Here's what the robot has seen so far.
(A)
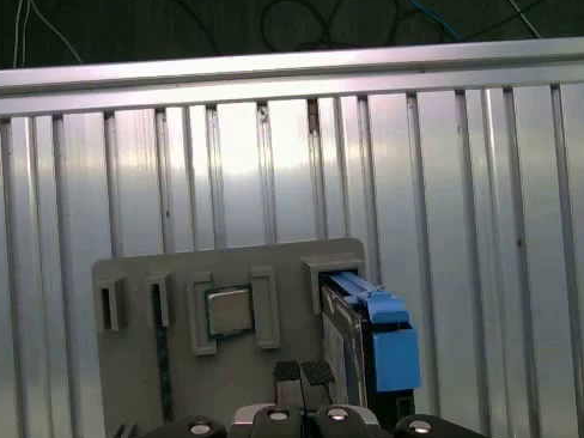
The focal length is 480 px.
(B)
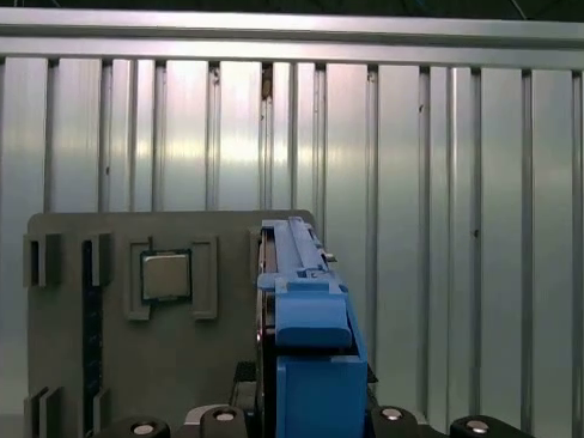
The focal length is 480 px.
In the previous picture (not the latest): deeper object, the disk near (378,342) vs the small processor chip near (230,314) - The small processor chip.
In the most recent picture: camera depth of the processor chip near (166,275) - 334 mm.
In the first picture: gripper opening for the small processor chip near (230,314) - 34 mm.
